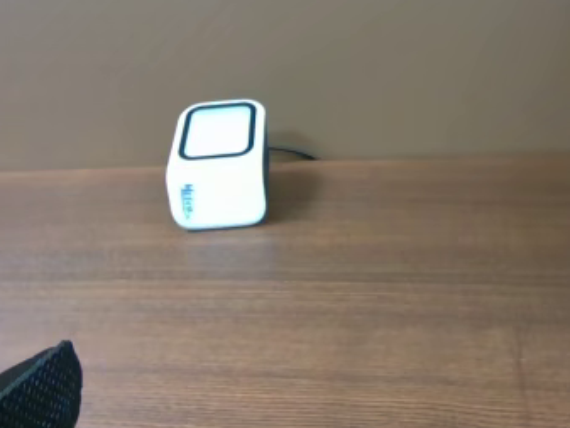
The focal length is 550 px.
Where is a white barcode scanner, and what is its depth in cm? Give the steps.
Position in the image: (217, 166)
Endpoints: (168, 164), (266, 164)
Span in the image = 266 - 168 = 98 px
Real span ≈ 9.2 cm
Distance = focal length × real span / span in the image = 550 × 9.2 / 98 = 51.6 cm
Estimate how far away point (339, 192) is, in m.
0.567
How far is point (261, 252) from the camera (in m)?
0.476
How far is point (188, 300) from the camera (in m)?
0.424
